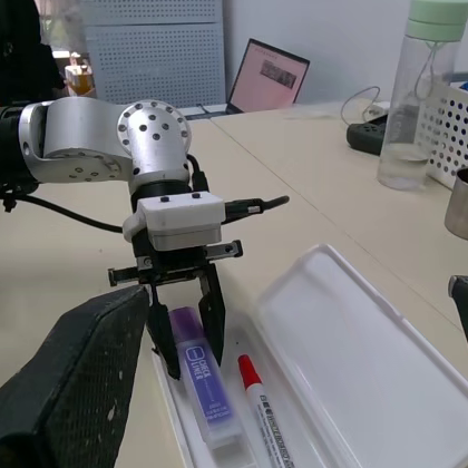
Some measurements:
Is the 0.01 meters opening of the gripper too small for the purple marker at pixel x=218, y=426? Write 1 for yes and 0 for no. Answer: 1
From the red marker at pixel x=283, y=466 to the purple marker at pixel x=218, y=426: what is the 3D move in camera-relative left/right, up/down and forward/back? Give it in m. Use signs: + is right and down and forward. Answer: -0.040, -0.024, 0.003
